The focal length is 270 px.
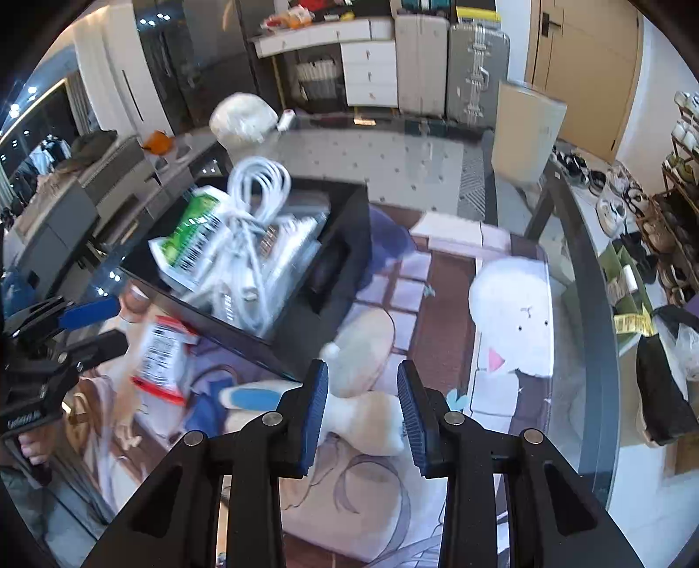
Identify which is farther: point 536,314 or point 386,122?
point 386,122

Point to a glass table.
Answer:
(581, 331)

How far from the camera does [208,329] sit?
14.2cm

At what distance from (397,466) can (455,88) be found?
1.706 m

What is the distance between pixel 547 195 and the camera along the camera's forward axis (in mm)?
263

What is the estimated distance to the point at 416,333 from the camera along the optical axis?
17.9 cm

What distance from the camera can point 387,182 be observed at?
0.923 feet

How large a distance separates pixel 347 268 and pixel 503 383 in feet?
0.415

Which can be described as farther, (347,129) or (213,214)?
(347,129)

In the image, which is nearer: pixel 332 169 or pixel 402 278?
pixel 402 278

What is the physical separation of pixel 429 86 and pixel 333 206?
1.592 metres

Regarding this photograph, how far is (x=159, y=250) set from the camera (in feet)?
0.562

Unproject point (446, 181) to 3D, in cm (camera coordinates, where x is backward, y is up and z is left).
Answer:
(-27.8, 14.0, -9.8)

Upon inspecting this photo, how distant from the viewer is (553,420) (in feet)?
0.442

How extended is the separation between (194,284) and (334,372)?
0.393ft

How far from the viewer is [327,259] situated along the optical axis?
0.133 metres

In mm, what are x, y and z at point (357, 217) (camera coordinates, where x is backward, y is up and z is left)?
(-159, 52, 3)

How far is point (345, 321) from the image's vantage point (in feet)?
0.615
